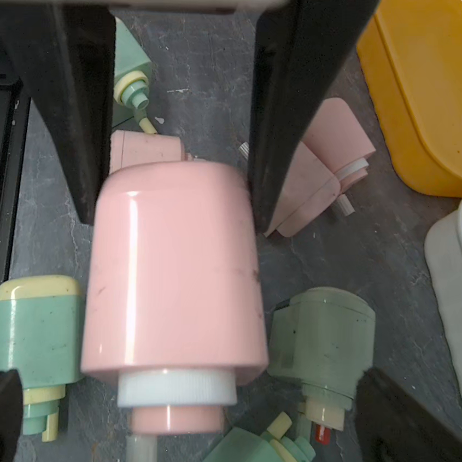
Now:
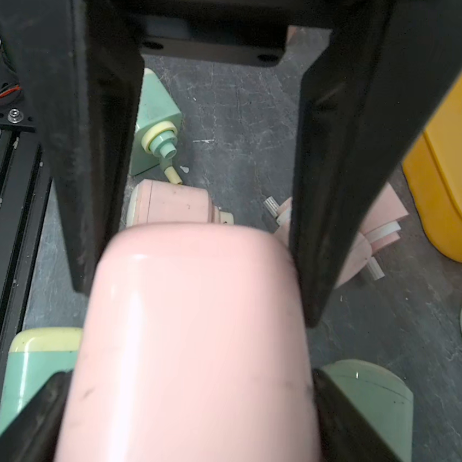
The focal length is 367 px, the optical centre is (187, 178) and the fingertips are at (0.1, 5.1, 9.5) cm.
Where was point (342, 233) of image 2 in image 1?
[280, 160]
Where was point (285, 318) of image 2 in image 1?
[238, 226]
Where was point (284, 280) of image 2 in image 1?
[239, 199]
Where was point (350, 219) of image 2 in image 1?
[287, 148]
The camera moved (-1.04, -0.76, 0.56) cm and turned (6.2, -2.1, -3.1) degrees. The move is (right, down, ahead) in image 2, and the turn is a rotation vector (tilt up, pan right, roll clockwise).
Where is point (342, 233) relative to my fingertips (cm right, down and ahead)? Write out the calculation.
Match in image 1: (280, 160)
Lens distortion: small
Corrected for the turn = (280, 160) rotated by (-6.2, 2.1, 3.1) degrees = (294, 205)
Disparity in x = 294 − 342 = -48 px
Pixels from centre = 294 − 187 = 107 px
Depth = (focal length × move right − pixels from centre × move ahead) / disparity = (367 × (-1.04) − 107 × 0.56) / (-48) = (-381.68 − 59.92) / (-48) = -441.6 / (-48) = 9.2 cm
Right of the camera = (x − centre x) × depth / focal length = (342 − 187) × 9.2 / 367 = 3.9 cm
Down from the camera = (y − centre y) × depth / focal length = (233 − 178) × 9.2 / 367 = 1.4 cm
From the fingertips = (right, down, depth) − fingertips = (3.9, 1.4, 9.2) − (0.1, 5.1, 9.5) = (3.8, -3.7, -0.3) cm
Would the fingertips close on that exact spot? no
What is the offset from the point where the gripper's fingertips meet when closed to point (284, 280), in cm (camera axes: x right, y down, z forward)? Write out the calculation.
Match in image 1: (239, 199)
Lens distortion: small
Corrected for the turn = (239, 199) rotated by (-6.2, 2.1, 3.1) degrees = (251, 243)
Disparity in y = 243 − 280 = -37 px
Pixels from centre = 243 − 178 = 65 px
Depth = (focal length × move down − pixels from centre × move ahead) / disparity = (367 × (-0.76) − 65 × 0.56) / (-37) = (-278.92 − 36.4) / (-37) = -315.32 / (-37) = 8.5 cm
Right of the camera ≈ 2.3 cm
Down from the camera ≈ 2.2 cm
From the fingertips = (right, down, depth) − fingertips = (2.3, 2.2, 8.5) − (0.1, 5.1, 9.5) = (2.2, -2.9, -1.0) cm
Would the fingertips close on that exact spot? no
